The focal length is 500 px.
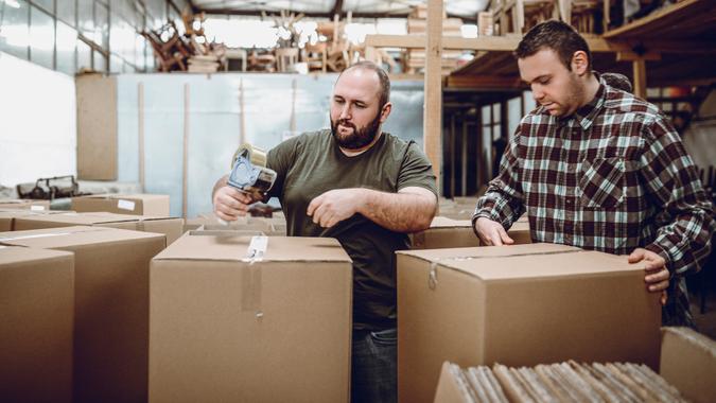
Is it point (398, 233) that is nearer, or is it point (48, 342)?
point (48, 342)

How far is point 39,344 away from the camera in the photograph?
113cm

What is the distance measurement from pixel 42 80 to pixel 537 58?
698 cm

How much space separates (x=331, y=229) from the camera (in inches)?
64.0

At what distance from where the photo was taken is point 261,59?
919 cm

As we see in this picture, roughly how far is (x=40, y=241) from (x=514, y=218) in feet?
5.06

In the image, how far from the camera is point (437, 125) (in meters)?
3.08

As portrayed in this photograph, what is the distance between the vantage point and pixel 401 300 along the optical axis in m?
1.29

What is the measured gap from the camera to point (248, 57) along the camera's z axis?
31.1ft

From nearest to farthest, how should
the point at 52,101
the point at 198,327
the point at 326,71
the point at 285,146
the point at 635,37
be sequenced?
the point at 198,327, the point at 285,146, the point at 635,37, the point at 52,101, the point at 326,71

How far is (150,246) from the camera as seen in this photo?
1514mm

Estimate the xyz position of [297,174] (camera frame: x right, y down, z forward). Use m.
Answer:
(-0.22, -0.10, 1.83)

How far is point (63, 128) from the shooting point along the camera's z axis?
23.9 ft

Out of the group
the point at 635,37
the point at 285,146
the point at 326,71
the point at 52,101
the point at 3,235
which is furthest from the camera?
the point at 326,71

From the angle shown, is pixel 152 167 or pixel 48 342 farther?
pixel 152 167

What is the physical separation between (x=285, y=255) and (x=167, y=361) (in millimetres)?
340

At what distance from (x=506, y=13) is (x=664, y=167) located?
14.8ft

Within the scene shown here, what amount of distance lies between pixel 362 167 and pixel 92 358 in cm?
101

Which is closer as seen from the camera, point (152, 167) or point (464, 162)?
point (152, 167)

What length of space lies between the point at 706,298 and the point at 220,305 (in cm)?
591

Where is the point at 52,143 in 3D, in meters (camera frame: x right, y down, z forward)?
(-4.22, -0.80, 6.95)

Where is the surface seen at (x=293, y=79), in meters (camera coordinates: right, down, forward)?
(-0.99, -1.87, 7.70)

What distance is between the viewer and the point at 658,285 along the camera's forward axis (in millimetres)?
1089
